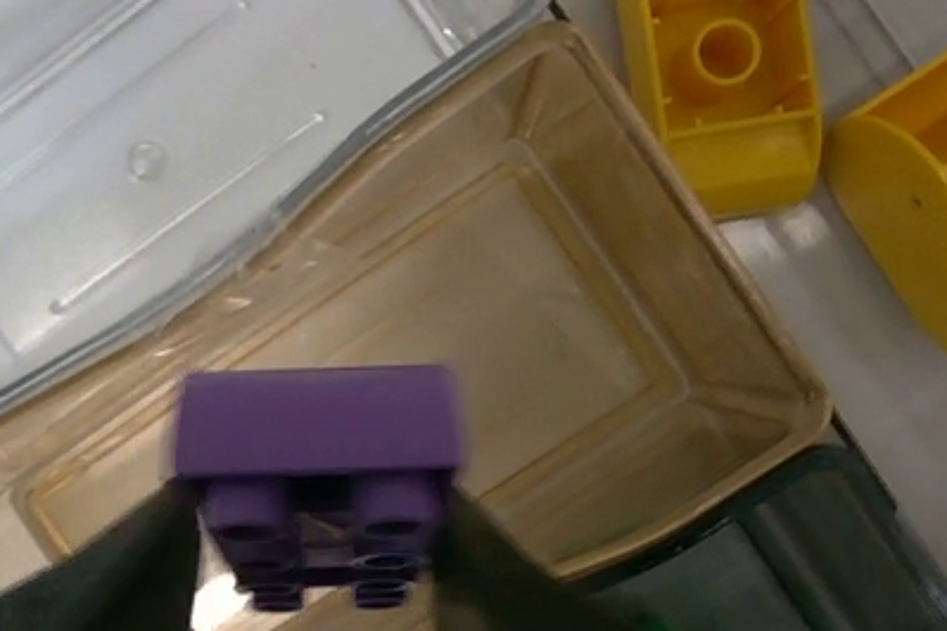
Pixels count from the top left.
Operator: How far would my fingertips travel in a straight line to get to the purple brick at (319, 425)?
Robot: 0.028 metres
